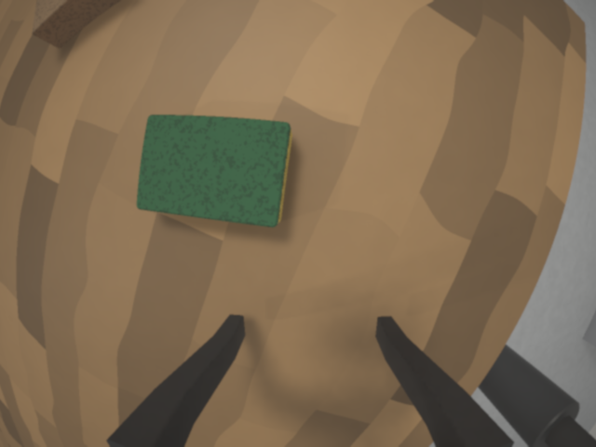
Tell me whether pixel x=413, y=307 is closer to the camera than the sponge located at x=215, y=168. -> no
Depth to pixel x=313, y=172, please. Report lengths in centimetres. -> approx. 16.5 centimetres
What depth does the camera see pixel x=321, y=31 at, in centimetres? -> approx. 15.4 centimetres
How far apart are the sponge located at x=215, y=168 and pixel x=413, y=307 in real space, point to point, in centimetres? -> approx. 15.4 centimetres
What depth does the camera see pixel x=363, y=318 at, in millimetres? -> approx. 175 millimetres
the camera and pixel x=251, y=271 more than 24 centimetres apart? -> no
